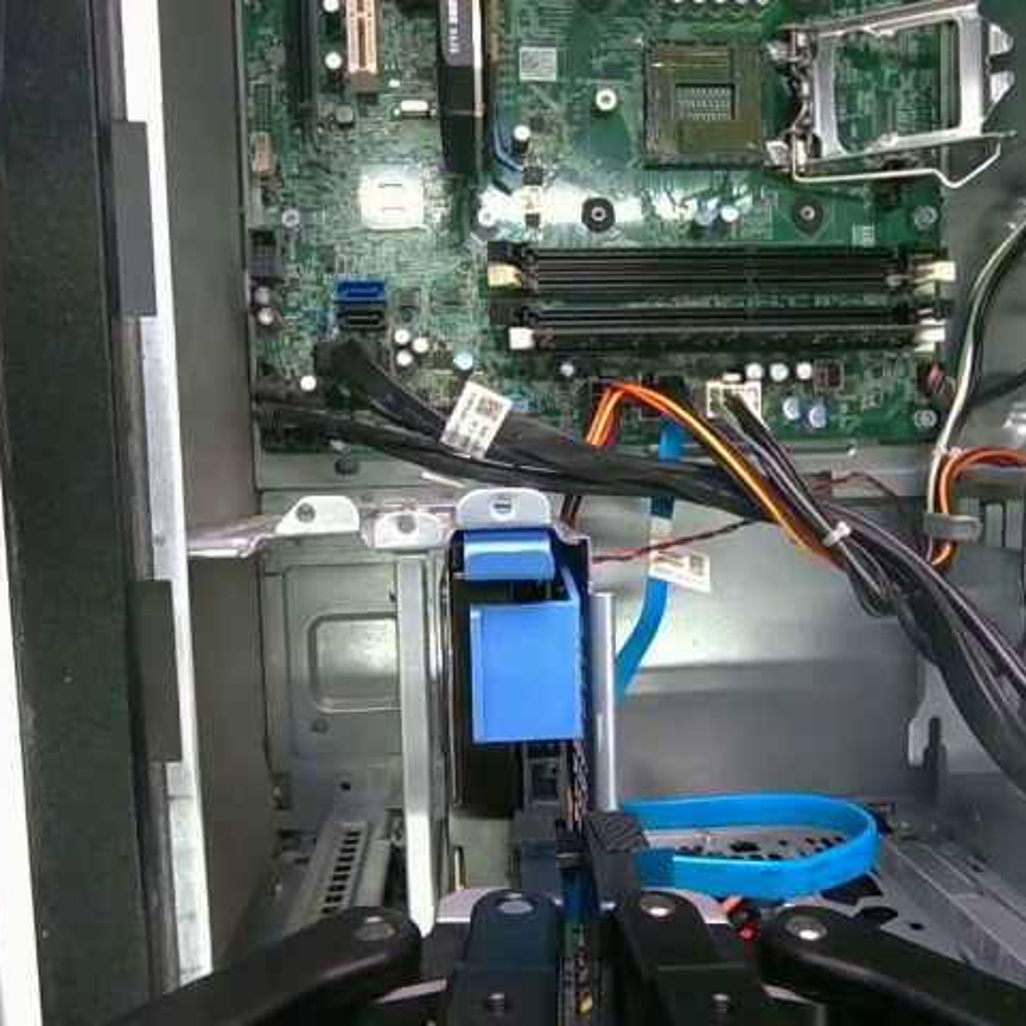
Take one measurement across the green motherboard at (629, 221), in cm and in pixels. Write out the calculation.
Physical size ≈ 24.4 cm
Endpoints: (246, 221), (939, 221)
Size in pixels = 939 - 246 = 693 px
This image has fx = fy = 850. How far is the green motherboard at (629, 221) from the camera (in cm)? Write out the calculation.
Depth = focal length · physical size / size in pixels = 850 · 24.4 / 693 = 29.9 cm
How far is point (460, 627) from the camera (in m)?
0.161
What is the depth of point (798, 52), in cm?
29.4
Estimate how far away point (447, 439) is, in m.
0.234
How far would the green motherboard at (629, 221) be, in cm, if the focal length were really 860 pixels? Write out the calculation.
Depth = focal length · physical size / size in pixels = 860 · 24.4 / 693 = 30.3 cm
